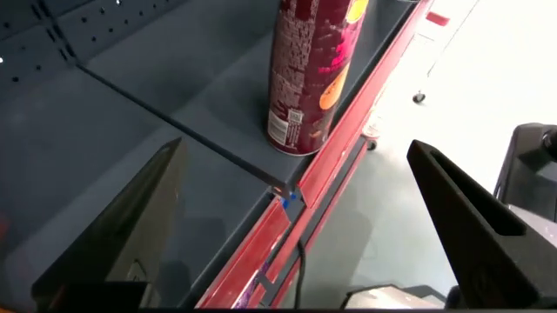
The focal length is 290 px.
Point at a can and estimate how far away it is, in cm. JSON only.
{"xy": [318, 27], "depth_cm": 18.0}
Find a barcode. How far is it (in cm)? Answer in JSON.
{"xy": [277, 129], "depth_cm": 26.8}
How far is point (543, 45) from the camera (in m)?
1.752
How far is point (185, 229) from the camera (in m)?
0.238
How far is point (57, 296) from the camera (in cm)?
6.3
